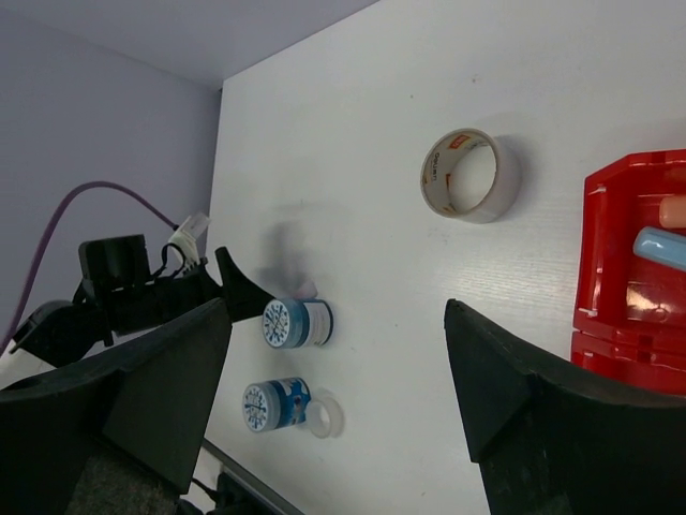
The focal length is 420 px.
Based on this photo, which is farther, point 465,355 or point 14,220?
point 14,220

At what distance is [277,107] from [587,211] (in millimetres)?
536

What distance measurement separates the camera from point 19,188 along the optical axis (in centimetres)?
67.2

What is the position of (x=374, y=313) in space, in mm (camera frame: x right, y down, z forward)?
(27, 72, 510)

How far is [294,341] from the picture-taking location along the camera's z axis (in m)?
0.525

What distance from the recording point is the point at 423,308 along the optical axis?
460 millimetres

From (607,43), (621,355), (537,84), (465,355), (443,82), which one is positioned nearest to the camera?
(465,355)

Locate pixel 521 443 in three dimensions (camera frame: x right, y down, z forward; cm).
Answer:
(3.3, 3.7, 8.1)

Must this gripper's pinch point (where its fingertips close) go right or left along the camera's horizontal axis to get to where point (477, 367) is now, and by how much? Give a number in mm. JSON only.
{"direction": "right", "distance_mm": 39}

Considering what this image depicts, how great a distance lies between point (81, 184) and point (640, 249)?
817mm

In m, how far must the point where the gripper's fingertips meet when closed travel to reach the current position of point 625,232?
0.270

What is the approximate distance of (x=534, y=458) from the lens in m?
0.076

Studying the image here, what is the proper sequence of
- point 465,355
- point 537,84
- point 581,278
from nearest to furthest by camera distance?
point 465,355, point 581,278, point 537,84

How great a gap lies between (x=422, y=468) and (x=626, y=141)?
0.366 metres

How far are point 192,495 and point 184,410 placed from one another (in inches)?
32.44

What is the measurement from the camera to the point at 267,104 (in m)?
0.723

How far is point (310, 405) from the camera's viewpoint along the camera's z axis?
1.818ft

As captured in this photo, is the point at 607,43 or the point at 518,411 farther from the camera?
the point at 607,43

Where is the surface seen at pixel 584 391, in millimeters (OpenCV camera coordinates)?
(39, 23, 70)

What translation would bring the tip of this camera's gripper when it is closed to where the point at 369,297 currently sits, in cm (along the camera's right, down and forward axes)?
(2.7, 3.4, 36.9)

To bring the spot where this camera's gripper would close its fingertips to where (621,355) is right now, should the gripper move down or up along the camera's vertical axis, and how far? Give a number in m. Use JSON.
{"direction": "down", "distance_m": 0.045}

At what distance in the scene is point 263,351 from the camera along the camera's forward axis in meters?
0.670

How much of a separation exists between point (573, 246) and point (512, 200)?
6.9cm

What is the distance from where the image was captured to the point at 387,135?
520mm

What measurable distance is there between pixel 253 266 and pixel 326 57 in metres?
0.349

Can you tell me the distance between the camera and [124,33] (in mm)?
703

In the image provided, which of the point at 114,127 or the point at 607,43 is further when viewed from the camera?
the point at 114,127
